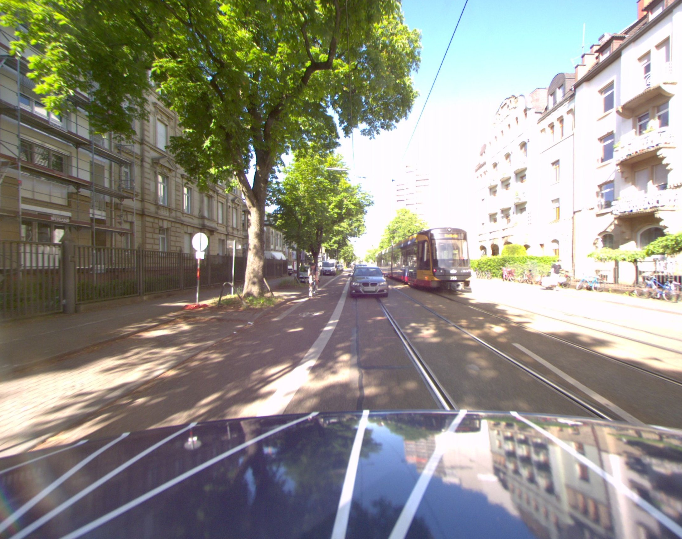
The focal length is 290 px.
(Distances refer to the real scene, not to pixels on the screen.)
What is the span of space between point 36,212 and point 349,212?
20.0 m

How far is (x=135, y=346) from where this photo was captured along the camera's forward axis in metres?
6.55

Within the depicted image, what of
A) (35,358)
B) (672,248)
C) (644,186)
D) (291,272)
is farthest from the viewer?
(291,272)

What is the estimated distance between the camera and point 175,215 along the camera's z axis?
23274 mm

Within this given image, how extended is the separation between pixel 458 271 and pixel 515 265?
1262cm

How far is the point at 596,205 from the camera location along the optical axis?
65.0 feet

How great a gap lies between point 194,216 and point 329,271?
18909 millimetres

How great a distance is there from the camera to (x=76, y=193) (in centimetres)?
1549

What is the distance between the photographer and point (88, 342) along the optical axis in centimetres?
647

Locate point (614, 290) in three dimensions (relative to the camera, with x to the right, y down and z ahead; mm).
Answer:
(12692, 978, 12147)

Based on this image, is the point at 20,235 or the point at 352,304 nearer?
the point at 352,304

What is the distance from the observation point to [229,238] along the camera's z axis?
32435mm

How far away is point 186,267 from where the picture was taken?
1455 cm

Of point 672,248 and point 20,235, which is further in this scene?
point 20,235

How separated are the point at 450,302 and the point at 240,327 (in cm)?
807

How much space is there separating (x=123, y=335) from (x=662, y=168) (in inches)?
1026

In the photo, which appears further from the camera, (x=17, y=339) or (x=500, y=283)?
(x=500, y=283)

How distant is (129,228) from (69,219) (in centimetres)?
394

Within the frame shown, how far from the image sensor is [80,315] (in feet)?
29.7

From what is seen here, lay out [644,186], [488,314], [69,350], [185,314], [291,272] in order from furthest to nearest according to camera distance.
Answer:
1. [291,272]
2. [644,186]
3. [185,314]
4. [488,314]
5. [69,350]

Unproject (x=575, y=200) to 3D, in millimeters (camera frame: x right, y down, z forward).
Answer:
(19288, -5660, 21726)

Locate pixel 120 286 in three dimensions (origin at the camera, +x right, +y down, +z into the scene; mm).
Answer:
(-7573, 576, 10773)

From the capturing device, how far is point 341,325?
778cm
